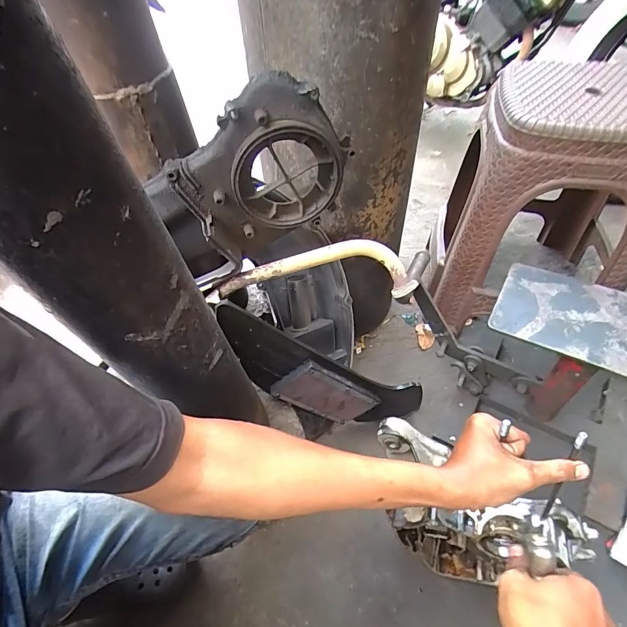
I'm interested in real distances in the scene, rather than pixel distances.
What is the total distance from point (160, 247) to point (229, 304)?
0.193 m

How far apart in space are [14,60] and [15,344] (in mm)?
149

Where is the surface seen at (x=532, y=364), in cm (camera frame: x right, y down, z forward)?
(46.7, 10.8, 80.4)

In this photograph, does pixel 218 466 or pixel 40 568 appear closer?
pixel 218 466

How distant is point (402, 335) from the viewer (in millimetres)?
859

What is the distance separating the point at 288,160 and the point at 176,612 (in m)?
0.711

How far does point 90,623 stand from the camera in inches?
22.91

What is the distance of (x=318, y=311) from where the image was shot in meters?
0.723

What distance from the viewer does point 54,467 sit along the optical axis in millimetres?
237

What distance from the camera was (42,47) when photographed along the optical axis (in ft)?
0.614

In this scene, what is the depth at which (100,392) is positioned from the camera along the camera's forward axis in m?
0.257

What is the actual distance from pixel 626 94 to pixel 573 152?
14.5cm

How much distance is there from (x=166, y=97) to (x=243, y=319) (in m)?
0.283

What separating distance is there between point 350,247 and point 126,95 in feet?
1.017

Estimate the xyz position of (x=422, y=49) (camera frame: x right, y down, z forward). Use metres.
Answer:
(0.134, -0.327, 0.466)

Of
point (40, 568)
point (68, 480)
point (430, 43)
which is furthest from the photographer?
point (430, 43)

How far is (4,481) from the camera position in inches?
9.28

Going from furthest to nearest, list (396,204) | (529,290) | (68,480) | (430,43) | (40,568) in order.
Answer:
(396,204) > (529,290) > (430,43) > (40,568) > (68,480)

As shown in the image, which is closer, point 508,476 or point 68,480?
point 68,480

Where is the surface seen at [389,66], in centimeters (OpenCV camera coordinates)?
(9.0, -29.2, 44.6)

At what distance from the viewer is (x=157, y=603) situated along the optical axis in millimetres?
588

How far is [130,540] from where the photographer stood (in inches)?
14.87

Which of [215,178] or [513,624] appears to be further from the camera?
[215,178]
